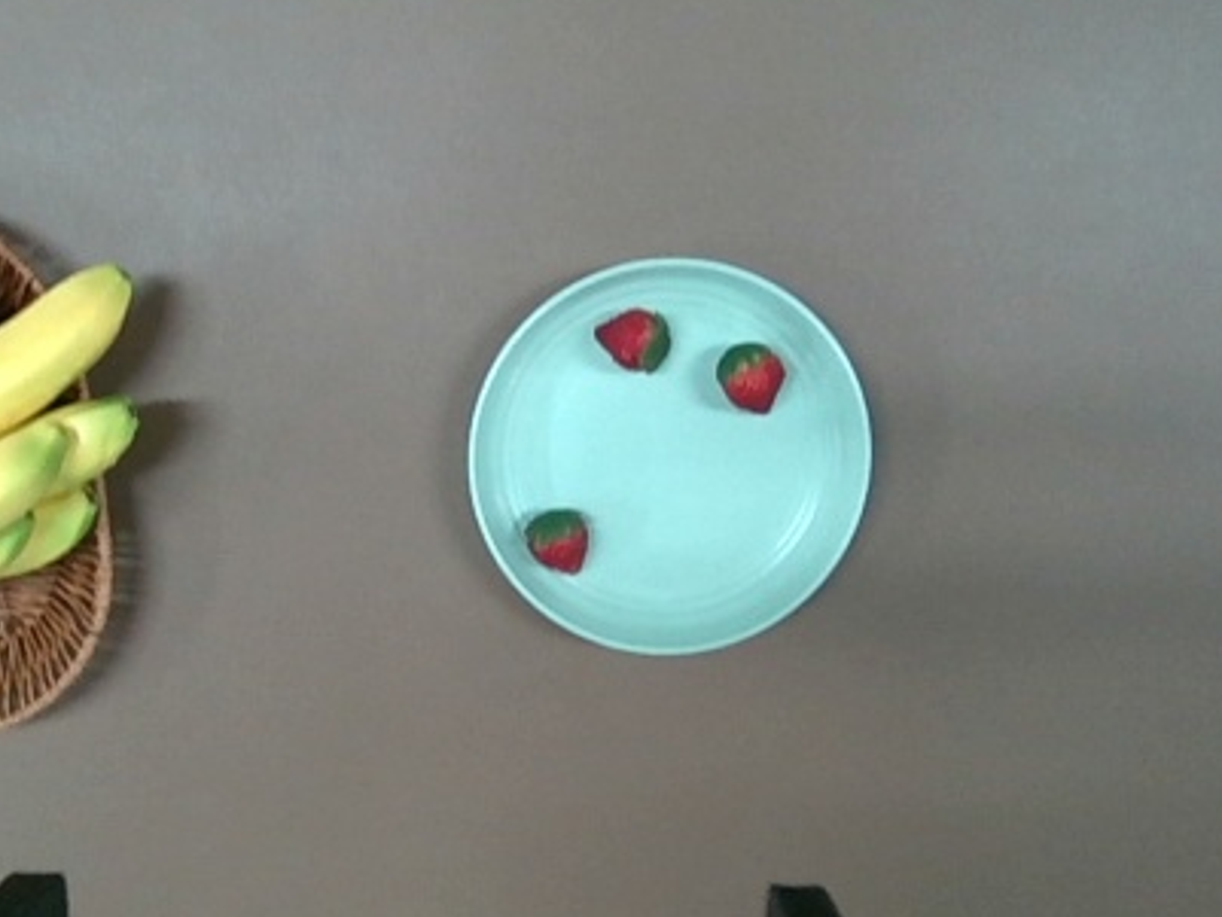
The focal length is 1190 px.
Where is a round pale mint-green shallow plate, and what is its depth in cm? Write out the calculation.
Location: (723, 513)
Opposite edges: (470, 456), (870, 456)
Span in the image = 870 - 470 = 400 px
Actual span ≈ 19.9 cm
Distance from the camera = focal length · actual span / span in the image = 1190 · 19.9 / 400 = 59.2 cm
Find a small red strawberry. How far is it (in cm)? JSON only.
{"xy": [751, 376], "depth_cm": 57.2}
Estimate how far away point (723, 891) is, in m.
0.658
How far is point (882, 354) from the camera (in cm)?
59.7
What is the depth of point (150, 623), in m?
0.640
